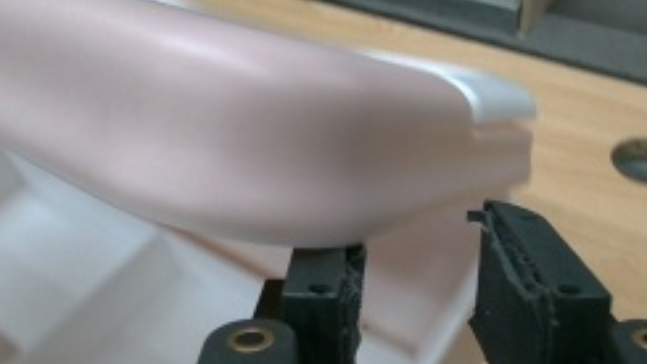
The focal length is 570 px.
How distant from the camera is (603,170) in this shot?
1.231 feet

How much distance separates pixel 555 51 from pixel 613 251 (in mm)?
1310

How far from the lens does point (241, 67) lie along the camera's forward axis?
0.08 meters

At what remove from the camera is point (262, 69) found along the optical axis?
79mm

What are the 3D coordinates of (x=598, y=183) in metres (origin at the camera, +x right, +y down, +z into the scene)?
(0.183, 0.001, 0.367)

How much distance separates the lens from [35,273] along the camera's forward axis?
35.3 cm

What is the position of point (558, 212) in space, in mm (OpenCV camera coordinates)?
(150, 19, 354)

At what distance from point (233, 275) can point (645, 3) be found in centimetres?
169.2

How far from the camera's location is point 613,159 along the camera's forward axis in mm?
384

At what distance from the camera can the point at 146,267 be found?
0.33 m

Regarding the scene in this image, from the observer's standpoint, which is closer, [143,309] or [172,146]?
[172,146]

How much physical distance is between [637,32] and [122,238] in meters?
1.56

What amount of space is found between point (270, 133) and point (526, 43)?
63.11 inches

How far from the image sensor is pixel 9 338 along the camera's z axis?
32.7cm

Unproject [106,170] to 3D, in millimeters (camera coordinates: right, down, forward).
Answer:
(-34, -2, 93)

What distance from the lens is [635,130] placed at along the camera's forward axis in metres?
0.40

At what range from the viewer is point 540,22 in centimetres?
160.0

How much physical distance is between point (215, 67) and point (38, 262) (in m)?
0.33

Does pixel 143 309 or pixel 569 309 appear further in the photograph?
pixel 143 309
